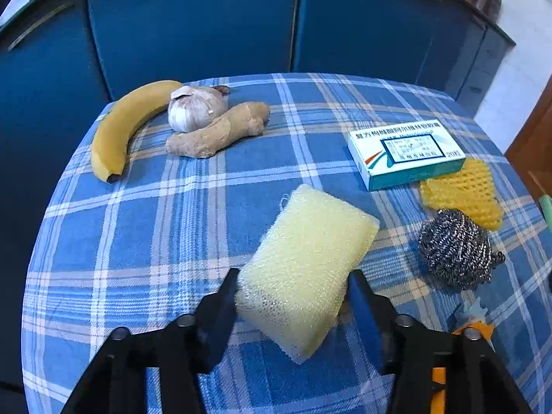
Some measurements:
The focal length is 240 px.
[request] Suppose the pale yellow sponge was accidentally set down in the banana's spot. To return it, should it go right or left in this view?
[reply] right
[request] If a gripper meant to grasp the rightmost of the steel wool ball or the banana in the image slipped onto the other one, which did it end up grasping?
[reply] the banana
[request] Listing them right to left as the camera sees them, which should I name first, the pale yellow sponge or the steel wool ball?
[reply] the steel wool ball
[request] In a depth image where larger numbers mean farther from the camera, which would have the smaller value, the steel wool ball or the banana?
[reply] the steel wool ball
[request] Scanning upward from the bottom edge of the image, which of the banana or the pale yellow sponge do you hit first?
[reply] the pale yellow sponge
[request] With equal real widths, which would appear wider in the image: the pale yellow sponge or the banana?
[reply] the pale yellow sponge
